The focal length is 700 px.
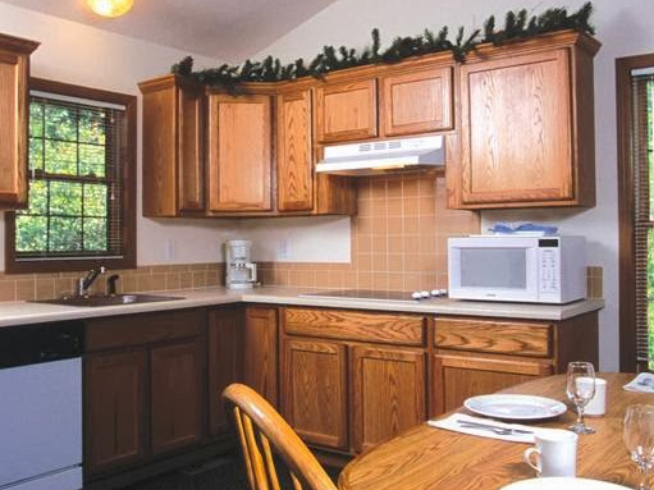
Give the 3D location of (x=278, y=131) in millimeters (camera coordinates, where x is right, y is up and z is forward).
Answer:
(-281, 663, 4062)

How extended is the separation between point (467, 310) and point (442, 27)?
1.69 metres

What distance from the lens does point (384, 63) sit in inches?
144

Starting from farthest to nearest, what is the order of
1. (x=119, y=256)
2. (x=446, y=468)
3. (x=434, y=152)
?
(x=119, y=256) > (x=434, y=152) > (x=446, y=468)

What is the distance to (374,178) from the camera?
4.08 metres

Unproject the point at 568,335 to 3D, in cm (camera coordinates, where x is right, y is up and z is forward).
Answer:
(103, -39, 296)

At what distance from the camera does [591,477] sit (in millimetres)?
1218

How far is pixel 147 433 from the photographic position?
3422 mm

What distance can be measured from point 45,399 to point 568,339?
7.21 ft

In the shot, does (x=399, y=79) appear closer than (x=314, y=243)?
Yes

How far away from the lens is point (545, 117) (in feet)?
10.3

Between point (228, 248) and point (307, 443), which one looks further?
point (228, 248)

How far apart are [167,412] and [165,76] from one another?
72.5 inches

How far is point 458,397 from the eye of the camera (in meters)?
3.12

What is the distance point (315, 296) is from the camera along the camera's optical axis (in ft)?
12.2

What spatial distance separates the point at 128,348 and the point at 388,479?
233cm

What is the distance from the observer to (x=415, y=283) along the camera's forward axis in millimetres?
3941

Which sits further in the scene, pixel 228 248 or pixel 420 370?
pixel 228 248

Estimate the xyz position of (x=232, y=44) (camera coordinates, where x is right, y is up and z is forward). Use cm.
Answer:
(-60, 128, 445)

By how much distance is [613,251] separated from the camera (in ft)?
10.8

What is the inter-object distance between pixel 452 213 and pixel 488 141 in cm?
58

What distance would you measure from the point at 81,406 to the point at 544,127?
7.85 feet

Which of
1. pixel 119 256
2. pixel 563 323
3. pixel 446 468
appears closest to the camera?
pixel 446 468
